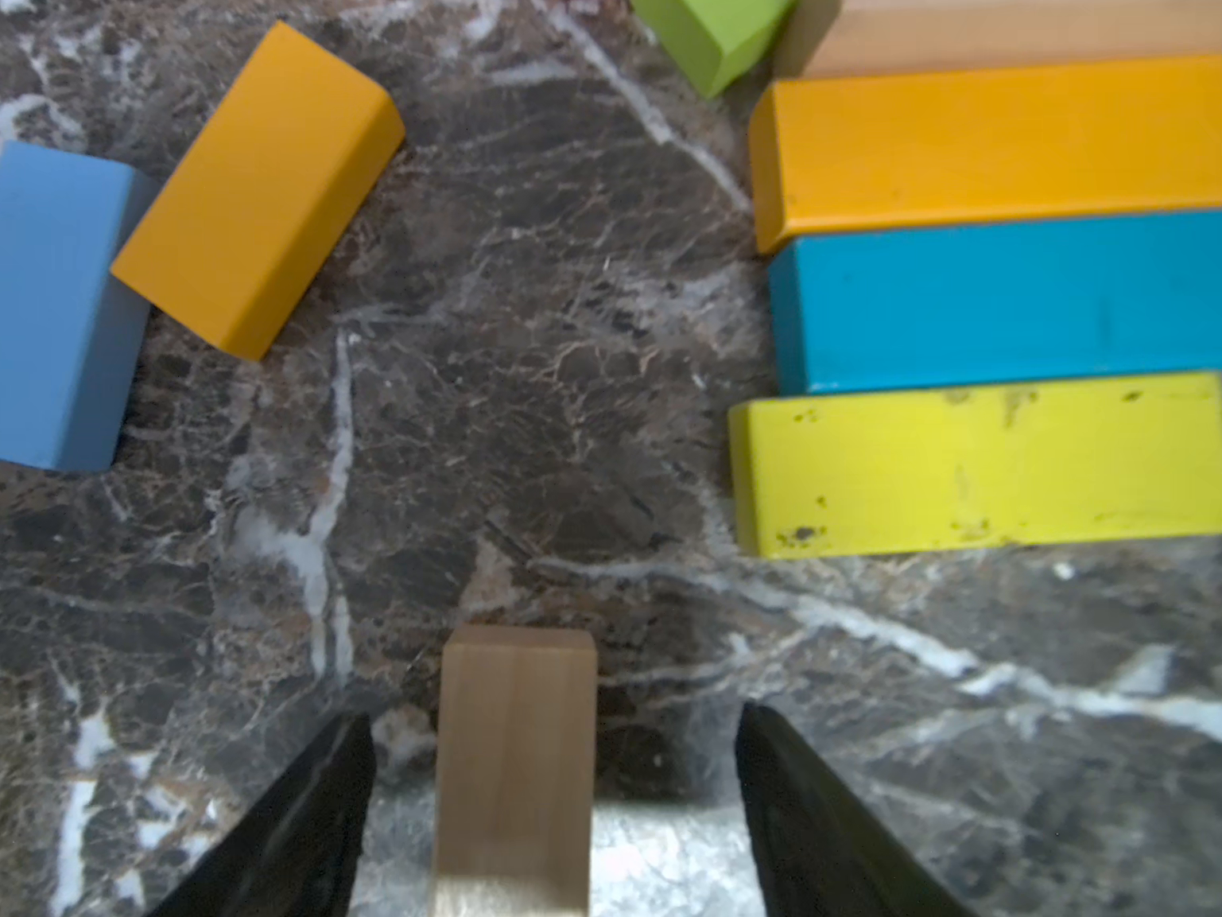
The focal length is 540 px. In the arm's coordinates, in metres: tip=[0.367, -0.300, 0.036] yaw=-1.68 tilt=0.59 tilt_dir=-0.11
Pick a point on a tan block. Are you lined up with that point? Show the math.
Tan block: pixel (514, 775)
Going straight down, the gripper lands at: (546, 724)
Offset right in the image ≈ -0.006 m
Offset up in the image ≈ -0.009 m
Image right, in the arm's axes = (cos(yaw), sin(yaw)) = (cos(-1.68), sin(-1.68)) = (-0.109, -0.994)
Image up, in the arm's axes = (-sin(yaw), cos(yaw)) = (0.994, -0.109)
Move = offset right * image right + offset up * image up = -0.006 * (-0.109, -0.994) + (-0.009) * (0.994, -0.109) = (-0.008, 0.007) m
Goal = tip + move = (0.367, -0.300) + (-0.008, 0.007) = (0.359, -0.293) m
Length of the move = sqrt((-0.008)^2 + 0.007^2) = 0.011 m
Lined up (within 0.02 m)? 0.011 < 0.02, so yes
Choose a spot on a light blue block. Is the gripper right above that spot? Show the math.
Light blue block: pixel (36, 313)
Going straight down, the gripper lands at: (546, 724)
Offset right in the image ≈ -0.103 m
Offset up in the image ≈ 0.073 m
Image right, in the arm's axes = (cos(yaw), sin(yaw)) = (cos(-1.68), sin(-1.68)) = (-0.109, -0.994)
Image up, in the arm's axes = (-sin(yaw), cos(yaw)) = (0.994, -0.109)
Move = offset right * image right + offset up * image up = -0.103 * (-0.109, -0.994) + 0.073 * (0.994, -0.109) = (0.084, 0.094) m
Goal = tip + move = (0.367, -0.300) + (0.084, 0.094) = (0.451, -0.206) m
Length of the move = sqrt(0.084^2 + 0.094^2) = 0.126 m
Lined up (within 0.02 m)? 0.126 >= 0.02, so no
